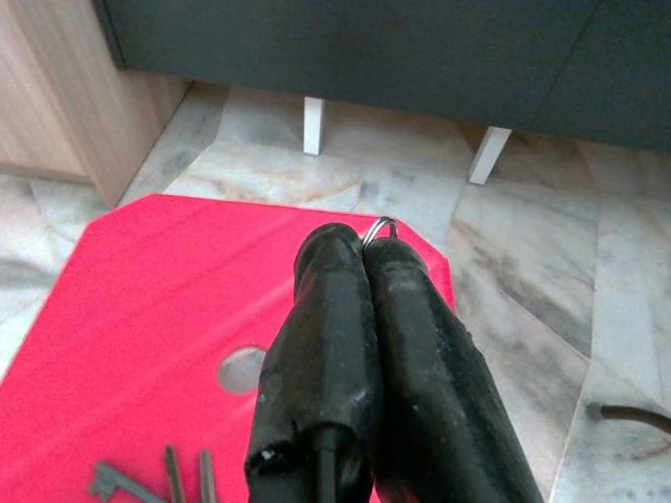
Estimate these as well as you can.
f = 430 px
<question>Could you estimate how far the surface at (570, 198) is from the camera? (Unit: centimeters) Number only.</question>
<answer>102.3</answer>
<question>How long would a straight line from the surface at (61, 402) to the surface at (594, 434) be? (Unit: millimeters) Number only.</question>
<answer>780</answer>
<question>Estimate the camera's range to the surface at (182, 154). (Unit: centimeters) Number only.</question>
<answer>101.9</answer>
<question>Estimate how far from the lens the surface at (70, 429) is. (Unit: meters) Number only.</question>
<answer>0.216</answer>
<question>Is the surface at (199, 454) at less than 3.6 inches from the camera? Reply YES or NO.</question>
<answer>NO.</answer>
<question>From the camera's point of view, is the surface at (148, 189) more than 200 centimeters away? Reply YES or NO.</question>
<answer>NO.</answer>
